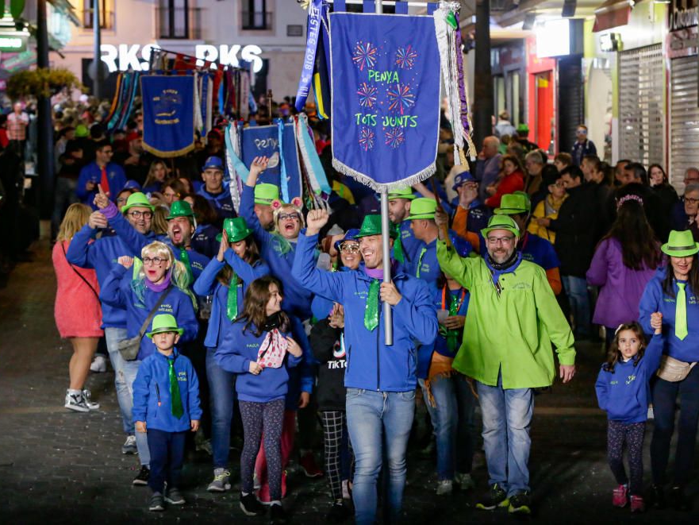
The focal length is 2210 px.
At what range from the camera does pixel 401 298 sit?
12522 millimetres

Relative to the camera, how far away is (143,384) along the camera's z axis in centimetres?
1440

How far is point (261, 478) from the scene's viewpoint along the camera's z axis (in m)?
14.7

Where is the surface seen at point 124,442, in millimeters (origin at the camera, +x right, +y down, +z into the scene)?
(-1808, 1439, 17711)

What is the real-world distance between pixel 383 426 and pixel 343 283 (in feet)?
2.88

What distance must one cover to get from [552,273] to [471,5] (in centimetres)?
3016

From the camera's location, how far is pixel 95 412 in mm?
19455

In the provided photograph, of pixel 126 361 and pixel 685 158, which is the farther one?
pixel 685 158

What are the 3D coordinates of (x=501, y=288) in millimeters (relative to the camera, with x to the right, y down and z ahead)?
(975, 168, 14119)

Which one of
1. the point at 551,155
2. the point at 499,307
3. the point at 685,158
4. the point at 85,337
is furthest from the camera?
the point at 551,155

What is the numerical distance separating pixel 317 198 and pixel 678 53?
17359 mm

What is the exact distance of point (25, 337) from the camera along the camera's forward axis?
1030 inches

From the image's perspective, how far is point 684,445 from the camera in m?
14.7

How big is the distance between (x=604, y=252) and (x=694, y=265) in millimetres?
4431

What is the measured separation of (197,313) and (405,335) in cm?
406

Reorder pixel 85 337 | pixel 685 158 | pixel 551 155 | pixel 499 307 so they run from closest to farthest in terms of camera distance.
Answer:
pixel 499 307
pixel 85 337
pixel 685 158
pixel 551 155

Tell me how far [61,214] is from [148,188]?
37.4 feet

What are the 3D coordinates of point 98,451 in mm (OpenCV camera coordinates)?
(-1941, 1462, 17091)

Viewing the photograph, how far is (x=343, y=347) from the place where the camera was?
14.0 metres

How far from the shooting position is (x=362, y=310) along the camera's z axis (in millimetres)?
12827

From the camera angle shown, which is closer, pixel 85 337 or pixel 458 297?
pixel 458 297

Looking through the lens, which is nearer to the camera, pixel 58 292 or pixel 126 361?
pixel 126 361

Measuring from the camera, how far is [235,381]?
1555 cm
